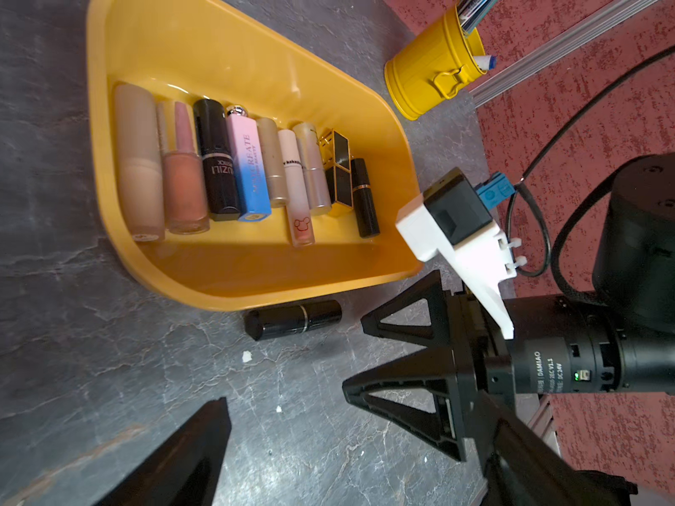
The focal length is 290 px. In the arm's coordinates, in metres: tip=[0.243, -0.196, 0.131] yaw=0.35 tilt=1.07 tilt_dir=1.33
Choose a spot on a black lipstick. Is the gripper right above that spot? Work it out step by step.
Black lipstick: pixel (292, 319)
Spot straight below the gripper: (210, 389)
Error right in the picture ≈ 0.040 m
Error up in the picture ≈ 0.041 m
Picture right, in the arm's axes = (cos(yaw), sin(yaw)) = (cos(0.35), sin(0.35)) = (0.939, 0.343)
Picture up, in the arm's axes = (-sin(yaw), cos(yaw)) = (-0.343, 0.939)
Move = error right × picture right + error up × picture up = 0.040 × (0.939, 0.343) + 0.041 × (-0.343, 0.939) = (0.023, 0.052) m
Goal = tip + move = (0.243, -0.196) + (0.023, 0.052) = (0.266, -0.144) m
Length of the move = √(0.023² + 0.052²) = 0.057 m
Lined up (within 0.02 m)? 0.057 ≥ 0.02, so no
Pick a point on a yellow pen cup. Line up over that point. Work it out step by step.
Yellow pen cup: pixel (426, 83)
Spot straight below the gripper: (210, 389)
Error right in the picture ≈ 0.211 m
Error up in the picture ≈ 0.354 m
Picture right, in the arm's axes = (cos(yaw), sin(yaw)) = (cos(0.35), sin(0.35)) = (0.939, 0.343)
Picture up, in the arm's axes = (-sin(yaw), cos(yaw)) = (-0.343, 0.939)
Move = error right × picture right + error up × picture up = 0.211 × (0.939, 0.343) + 0.354 × (-0.343, 0.939) = (0.077, 0.405) m
Goal = tip + move = (0.243, -0.196) + (0.077, 0.405) = (0.320, 0.209) m
Length of the move = √(0.077² + 0.405²) = 0.412 m
Lined up before the move (within 0.02 m)? 0.412 ≥ 0.02, so no
